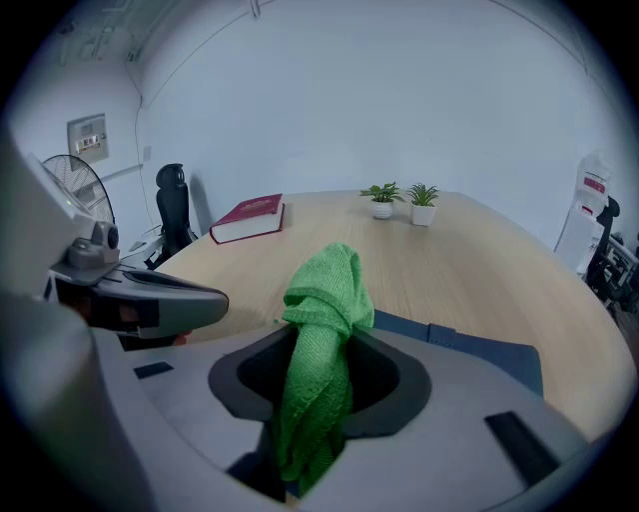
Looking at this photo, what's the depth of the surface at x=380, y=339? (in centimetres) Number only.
7.3
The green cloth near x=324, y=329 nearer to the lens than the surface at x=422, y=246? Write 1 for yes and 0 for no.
1
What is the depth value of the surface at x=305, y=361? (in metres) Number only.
0.071
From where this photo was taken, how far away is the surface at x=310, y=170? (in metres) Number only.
0.792
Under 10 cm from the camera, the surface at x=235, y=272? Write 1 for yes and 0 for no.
0
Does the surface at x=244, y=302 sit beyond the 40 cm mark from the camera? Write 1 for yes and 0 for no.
0
